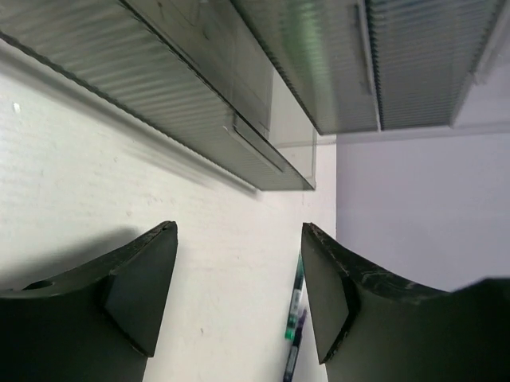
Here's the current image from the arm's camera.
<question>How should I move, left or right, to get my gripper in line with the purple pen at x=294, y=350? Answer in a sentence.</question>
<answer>Aligning the TCP with the purple pen at x=294, y=350 requires a shift to the right.</answer>
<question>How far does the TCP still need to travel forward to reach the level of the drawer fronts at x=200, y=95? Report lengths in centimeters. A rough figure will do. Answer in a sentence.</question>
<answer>Moving straight along its axis, the tool tip reaches the level of the drawer fronts at x=200, y=95 after 3 cm.</answer>
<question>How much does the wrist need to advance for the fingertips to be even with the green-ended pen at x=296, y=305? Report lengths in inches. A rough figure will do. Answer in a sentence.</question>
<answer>The along-axis distance from the fingertips to the green-ended pen at x=296, y=305 works out to 2 in.</answer>
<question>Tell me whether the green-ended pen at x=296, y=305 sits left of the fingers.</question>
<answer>no</answer>
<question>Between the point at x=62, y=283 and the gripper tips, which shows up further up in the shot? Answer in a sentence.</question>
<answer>In the shot, the gripper tips appear further up.</answer>
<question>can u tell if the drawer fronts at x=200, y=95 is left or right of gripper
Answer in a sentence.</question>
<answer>To reach the drawer fronts at x=200, y=95, the hand has to go left.</answer>
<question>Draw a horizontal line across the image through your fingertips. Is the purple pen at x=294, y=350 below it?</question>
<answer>Yes.</answer>
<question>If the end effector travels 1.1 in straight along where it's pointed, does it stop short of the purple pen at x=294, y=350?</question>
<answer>no</answer>
